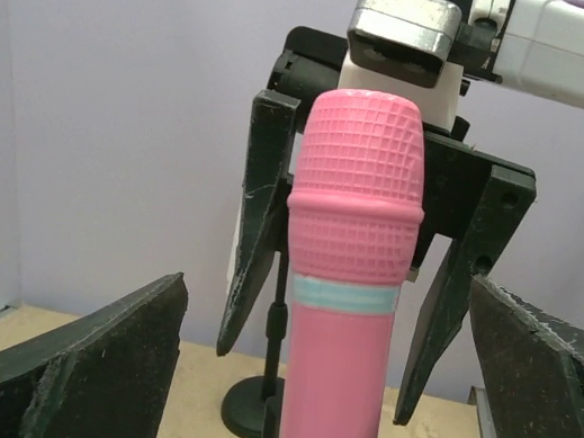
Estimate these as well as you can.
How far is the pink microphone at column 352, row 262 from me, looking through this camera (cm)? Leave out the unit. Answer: 14.5
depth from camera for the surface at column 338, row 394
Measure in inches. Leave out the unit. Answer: 5.8
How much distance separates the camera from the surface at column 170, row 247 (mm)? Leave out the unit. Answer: 754
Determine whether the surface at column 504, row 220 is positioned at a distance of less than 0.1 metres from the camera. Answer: no
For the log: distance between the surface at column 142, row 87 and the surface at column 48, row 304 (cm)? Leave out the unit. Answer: 40.2
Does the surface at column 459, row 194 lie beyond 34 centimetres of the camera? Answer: no
